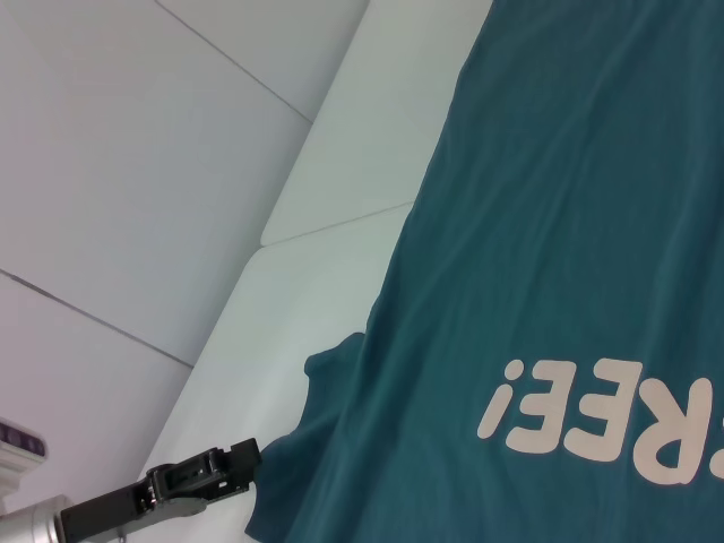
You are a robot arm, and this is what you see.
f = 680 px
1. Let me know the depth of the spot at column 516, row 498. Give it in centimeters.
approximately 35.9 centimeters
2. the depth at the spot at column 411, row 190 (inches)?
approximately 24.9 inches
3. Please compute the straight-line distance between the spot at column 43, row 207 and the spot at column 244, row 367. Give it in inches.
approximately 11.8 inches
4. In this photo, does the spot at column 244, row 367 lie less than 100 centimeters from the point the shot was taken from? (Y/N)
Y
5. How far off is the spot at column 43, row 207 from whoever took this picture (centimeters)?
approximately 78.3 centimeters
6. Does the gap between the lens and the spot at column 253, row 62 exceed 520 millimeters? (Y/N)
Y
